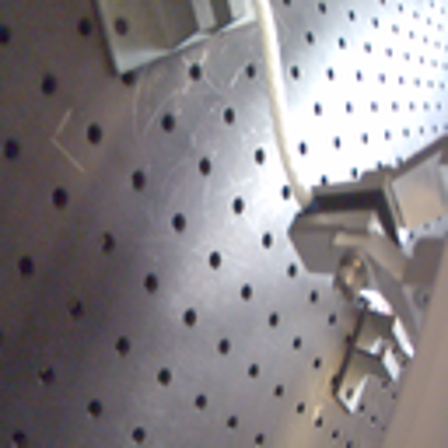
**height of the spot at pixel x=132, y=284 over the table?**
0 millimeters.

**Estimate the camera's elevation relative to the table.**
148 millimeters.

